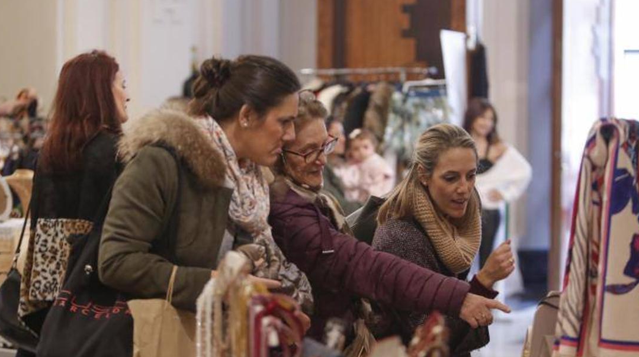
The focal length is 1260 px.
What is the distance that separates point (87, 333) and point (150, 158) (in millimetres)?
470

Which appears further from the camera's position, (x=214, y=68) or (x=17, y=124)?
(x=17, y=124)

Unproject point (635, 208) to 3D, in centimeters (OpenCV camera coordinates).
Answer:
(68, 6, 269)

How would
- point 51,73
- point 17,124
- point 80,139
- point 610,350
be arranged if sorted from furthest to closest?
point 51,73
point 17,124
point 80,139
point 610,350

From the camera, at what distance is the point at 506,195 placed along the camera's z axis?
935cm

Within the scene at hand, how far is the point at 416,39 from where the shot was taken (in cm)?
1041

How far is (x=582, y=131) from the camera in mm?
10649

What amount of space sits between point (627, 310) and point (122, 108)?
1.96 metres

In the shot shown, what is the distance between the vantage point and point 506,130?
35.2 ft

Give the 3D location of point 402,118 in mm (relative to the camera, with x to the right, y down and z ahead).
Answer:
(627, -452, 9527)

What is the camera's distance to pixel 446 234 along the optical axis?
3.52 meters

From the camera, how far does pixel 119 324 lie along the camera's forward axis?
10.1ft

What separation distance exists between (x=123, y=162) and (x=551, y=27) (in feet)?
29.1

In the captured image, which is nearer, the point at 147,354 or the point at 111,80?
the point at 147,354

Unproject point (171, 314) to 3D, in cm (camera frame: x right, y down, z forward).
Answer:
(-36, 33, 303)

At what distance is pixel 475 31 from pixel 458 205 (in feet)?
23.4

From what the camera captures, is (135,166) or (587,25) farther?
(587,25)

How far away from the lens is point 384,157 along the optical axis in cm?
946

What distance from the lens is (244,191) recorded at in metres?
3.15

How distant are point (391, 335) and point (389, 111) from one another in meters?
6.02

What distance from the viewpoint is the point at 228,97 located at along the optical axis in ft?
10.4

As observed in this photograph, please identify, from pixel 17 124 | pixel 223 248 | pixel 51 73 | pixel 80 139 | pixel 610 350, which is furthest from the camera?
pixel 51 73

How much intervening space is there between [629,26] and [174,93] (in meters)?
5.54
